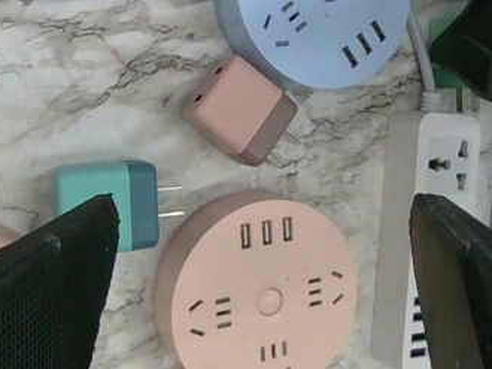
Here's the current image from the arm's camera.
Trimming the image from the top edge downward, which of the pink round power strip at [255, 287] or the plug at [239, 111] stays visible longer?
the pink round power strip
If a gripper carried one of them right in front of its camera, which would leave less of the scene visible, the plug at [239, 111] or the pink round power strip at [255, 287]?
the pink round power strip
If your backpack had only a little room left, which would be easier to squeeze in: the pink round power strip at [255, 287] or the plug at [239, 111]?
the plug
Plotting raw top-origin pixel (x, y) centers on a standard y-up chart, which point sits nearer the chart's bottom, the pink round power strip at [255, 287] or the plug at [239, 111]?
the plug
